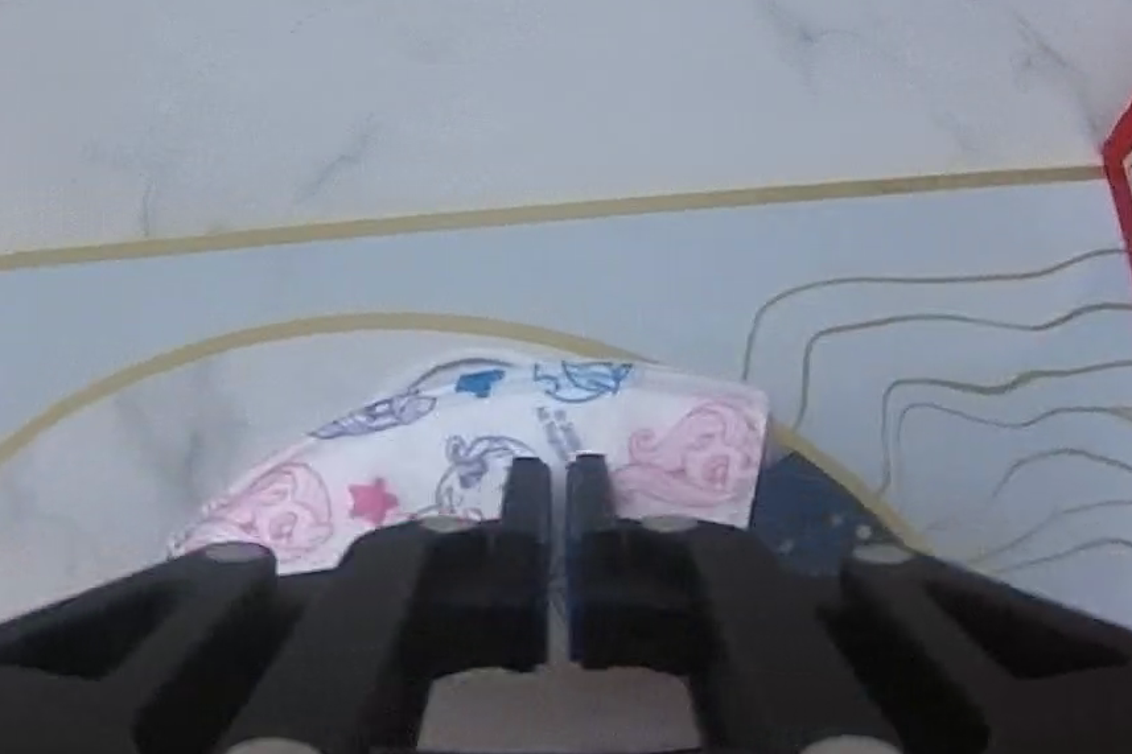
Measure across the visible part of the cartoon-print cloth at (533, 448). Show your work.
Real size ≈ 9.7 cm
Opposite edges: (235, 480), (764, 424)
Apparent size = √((764 − 235)² + (480 − 424)²) = 532 px
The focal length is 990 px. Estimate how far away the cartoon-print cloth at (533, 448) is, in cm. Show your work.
Distance = focal length × real size ÷ apparent size = 990 × 9.7 ÷ 532 = 18.1 cm
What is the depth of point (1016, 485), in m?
0.173
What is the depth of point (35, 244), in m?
0.192
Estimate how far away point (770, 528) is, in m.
0.170
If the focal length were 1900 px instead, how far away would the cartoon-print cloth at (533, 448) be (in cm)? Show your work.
Distance = focal length × real size ÷ apparent size = 1900 × 9.7 ÷ 532 = 34.6 cm
